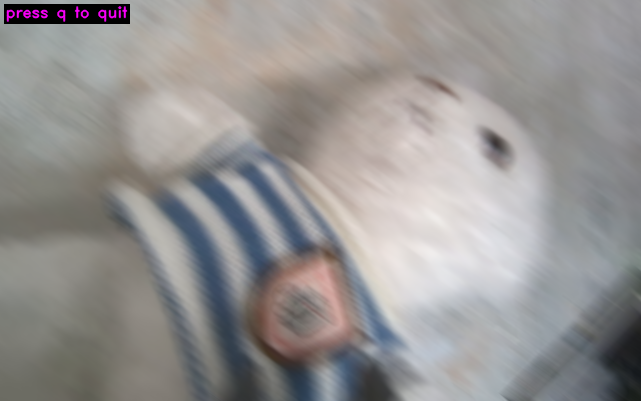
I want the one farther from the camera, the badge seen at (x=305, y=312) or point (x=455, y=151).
point (x=455, y=151)
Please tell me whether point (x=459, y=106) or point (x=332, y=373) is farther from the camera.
point (x=459, y=106)
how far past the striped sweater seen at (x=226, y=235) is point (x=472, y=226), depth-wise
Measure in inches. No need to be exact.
1
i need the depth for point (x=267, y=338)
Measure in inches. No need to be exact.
4
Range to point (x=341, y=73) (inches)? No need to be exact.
10
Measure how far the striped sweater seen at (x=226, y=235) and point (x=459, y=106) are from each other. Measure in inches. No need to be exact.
4
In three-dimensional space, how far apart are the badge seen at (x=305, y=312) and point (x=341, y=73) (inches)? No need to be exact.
7
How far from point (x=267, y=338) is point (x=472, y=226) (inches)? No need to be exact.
4
